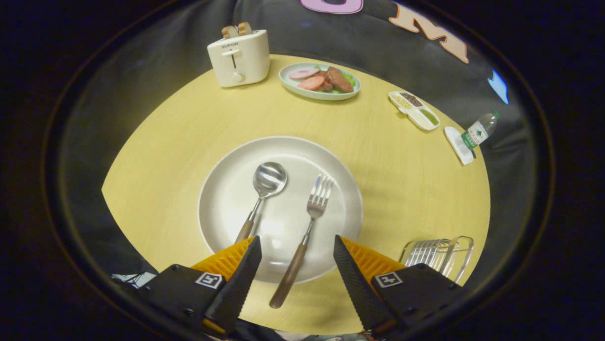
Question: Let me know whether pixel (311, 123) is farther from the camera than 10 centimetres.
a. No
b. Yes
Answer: b

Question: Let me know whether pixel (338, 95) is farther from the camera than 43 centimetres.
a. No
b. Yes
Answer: a

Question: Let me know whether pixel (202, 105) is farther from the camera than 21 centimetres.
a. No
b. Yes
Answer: b

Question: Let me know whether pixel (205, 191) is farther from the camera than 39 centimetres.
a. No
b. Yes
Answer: a

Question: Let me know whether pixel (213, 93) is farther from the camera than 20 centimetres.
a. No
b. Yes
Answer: b

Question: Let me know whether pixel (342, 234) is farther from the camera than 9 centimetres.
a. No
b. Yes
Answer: b

